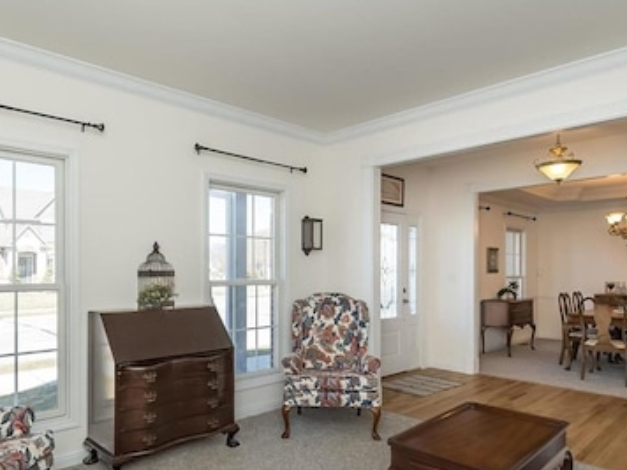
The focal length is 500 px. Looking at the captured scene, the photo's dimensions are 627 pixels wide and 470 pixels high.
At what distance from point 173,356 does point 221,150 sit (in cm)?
186

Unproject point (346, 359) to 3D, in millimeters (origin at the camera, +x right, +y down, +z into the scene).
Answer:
(281, 1118, 4339)

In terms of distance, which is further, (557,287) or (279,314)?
(557,287)

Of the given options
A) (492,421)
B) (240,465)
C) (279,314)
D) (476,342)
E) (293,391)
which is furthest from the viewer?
(476,342)

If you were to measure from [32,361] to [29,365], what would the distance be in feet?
0.10

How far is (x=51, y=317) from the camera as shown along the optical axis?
3.23 metres

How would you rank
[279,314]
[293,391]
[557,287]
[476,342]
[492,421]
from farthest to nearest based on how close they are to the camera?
[557,287]
[476,342]
[279,314]
[293,391]
[492,421]

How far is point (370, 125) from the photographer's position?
15.7ft

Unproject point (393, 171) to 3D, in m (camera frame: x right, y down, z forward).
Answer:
(0.96, -0.75, 6.28)

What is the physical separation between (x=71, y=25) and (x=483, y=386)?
16.9 ft

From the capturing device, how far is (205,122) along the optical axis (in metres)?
4.18

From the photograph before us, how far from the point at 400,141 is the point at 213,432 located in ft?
9.62

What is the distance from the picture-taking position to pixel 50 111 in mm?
3286

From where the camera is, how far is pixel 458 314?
21.2 ft

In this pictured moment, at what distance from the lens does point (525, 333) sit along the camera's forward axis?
937cm

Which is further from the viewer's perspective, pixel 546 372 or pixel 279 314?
pixel 546 372

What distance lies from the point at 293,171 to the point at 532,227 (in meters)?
6.44

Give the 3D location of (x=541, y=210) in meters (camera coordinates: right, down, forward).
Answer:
(4.23, -0.41, 9.67)

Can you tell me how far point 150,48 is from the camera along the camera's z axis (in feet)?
10.5

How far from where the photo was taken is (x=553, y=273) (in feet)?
31.8

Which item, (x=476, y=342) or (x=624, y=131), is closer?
(x=624, y=131)

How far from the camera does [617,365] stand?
6.97 meters

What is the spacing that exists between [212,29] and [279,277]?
2.34m
